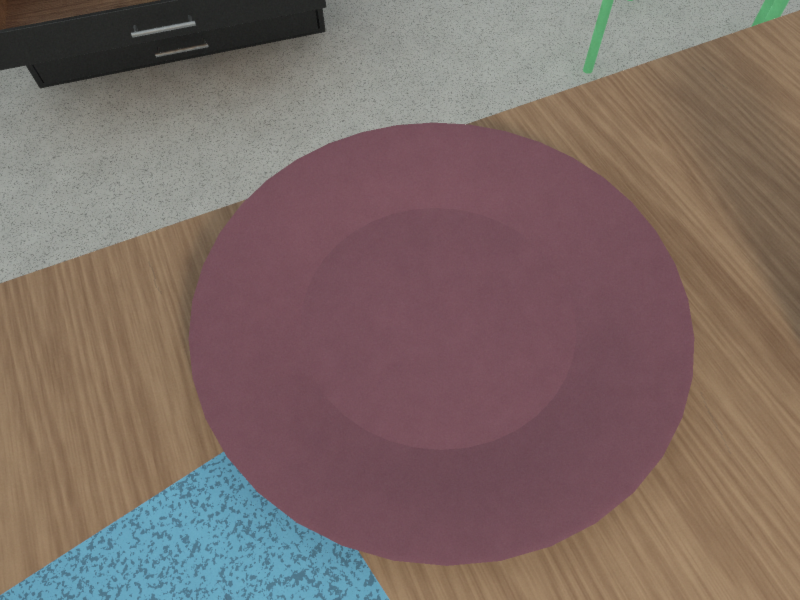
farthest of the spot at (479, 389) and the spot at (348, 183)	spot at (348, 183)
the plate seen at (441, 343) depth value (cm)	34
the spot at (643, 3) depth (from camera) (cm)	200
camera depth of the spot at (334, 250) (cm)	37
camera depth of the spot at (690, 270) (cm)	36
